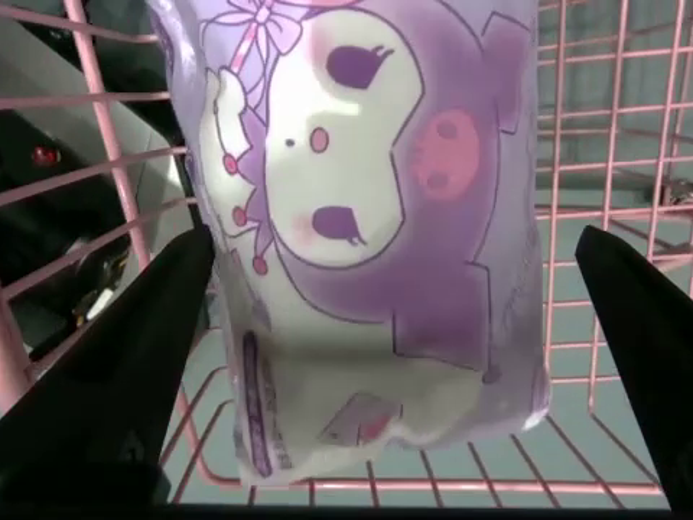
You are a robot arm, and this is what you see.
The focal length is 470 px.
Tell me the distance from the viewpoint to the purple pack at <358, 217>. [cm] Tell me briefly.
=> Looks like 11.0 cm.
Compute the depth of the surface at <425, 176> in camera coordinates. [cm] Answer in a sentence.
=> The camera is 10.8 cm from the surface at <425, 176>.
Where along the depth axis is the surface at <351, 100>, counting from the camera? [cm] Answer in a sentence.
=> The surface at <351, 100> sits about 10.3 cm away.
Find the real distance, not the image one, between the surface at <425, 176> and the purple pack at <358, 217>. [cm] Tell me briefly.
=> Approximately 1.8 cm.
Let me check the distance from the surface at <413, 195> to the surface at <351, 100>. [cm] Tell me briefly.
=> Roughly 2.5 cm.
